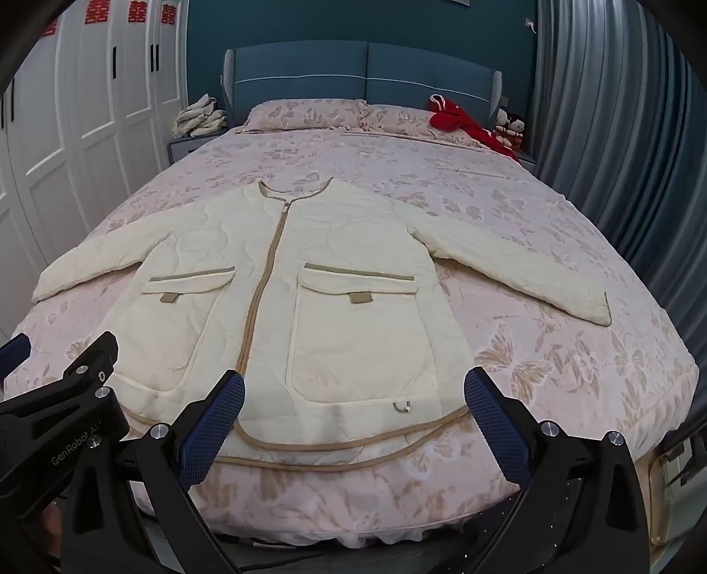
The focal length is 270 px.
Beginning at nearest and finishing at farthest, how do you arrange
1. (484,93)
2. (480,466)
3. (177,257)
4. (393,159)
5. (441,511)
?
(441,511) < (480,466) < (177,257) < (393,159) < (484,93)

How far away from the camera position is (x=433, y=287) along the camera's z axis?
1.227 ft

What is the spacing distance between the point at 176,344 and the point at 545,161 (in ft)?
7.198

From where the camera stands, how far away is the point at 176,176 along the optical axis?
74.0cm

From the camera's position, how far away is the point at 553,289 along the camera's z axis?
1.350 feet

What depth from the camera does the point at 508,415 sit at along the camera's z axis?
2.91 inches

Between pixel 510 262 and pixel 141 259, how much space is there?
27.25 inches

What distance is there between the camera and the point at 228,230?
18.06 inches

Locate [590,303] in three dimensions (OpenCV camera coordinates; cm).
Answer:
(45.7, 1.3, 38.6)

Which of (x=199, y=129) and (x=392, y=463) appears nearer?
(x=392, y=463)

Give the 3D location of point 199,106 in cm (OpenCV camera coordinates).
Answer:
(-110.1, -134.9, 134.7)

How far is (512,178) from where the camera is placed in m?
0.957

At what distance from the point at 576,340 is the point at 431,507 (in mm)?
347

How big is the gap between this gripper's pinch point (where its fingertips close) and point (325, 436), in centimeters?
13.5

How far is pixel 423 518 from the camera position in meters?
0.189

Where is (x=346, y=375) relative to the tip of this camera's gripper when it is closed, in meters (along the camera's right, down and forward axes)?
(-0.010, 0.041, 0.135)

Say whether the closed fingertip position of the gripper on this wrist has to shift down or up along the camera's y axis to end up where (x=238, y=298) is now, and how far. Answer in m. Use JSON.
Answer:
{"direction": "up", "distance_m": 0.034}

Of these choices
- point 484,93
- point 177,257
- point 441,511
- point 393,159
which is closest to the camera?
point 441,511

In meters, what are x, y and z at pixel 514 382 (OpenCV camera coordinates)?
(0.195, 0.105, 0.285)

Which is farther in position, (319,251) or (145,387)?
(319,251)

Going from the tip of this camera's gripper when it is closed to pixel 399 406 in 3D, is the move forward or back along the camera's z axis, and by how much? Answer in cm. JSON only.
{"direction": "forward", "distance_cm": 11.8}

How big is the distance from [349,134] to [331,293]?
115.4 centimetres

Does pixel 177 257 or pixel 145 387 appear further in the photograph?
pixel 177 257

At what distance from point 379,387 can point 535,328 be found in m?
0.274

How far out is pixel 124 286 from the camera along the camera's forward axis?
0.359 meters

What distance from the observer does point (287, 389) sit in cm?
25.2

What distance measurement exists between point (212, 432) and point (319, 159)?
930 mm
